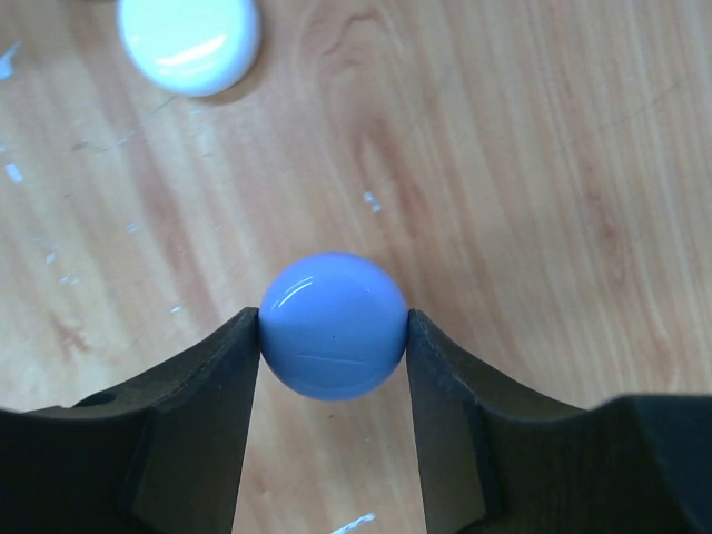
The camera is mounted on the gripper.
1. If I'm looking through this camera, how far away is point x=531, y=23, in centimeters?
It's roughly 16.6 centimeters from the lens.
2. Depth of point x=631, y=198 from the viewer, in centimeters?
Depth: 17.7 centimeters.
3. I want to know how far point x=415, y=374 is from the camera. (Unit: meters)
Somewhere near 0.128 meters.
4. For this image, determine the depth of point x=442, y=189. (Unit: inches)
7.0 inches.
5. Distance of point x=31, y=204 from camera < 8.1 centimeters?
no
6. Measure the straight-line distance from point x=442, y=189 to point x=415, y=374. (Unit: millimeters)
Close to 83 millimeters.
